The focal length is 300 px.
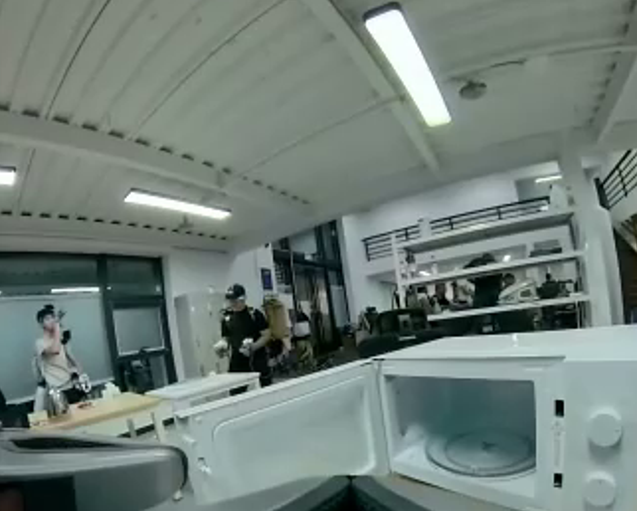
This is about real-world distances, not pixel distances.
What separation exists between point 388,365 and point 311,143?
292.9 cm

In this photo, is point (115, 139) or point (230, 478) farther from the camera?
point (115, 139)

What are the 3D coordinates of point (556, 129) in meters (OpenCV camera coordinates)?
(2.612, -1.582, 2.816)

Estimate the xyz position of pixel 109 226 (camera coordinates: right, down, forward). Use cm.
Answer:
(-293.3, -51.7, 394.9)

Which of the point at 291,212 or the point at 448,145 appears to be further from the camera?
the point at 291,212

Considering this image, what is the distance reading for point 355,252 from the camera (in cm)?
537.0

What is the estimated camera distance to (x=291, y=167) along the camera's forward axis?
138.32 inches

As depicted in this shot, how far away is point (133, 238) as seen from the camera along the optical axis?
4181 millimetres

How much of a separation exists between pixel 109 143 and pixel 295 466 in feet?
9.530

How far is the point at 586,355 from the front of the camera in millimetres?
250

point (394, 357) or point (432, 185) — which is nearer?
point (394, 357)

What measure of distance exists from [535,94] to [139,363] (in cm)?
577.1

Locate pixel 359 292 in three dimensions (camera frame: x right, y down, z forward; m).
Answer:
(0.708, 0.634, 5.234)

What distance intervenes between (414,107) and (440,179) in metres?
1.308

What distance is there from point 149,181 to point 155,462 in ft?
12.159

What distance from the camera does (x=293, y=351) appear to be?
4.970 metres

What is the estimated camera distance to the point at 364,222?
5.407m

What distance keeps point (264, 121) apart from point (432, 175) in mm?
2121

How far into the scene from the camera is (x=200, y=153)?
9.738 ft

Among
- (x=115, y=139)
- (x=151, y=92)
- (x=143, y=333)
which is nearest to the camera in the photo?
(x=151, y=92)

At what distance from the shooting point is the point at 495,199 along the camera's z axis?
4396mm

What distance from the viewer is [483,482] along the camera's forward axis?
33.7 centimetres

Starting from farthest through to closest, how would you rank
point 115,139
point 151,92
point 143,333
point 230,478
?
1. point 143,333
2. point 115,139
3. point 151,92
4. point 230,478
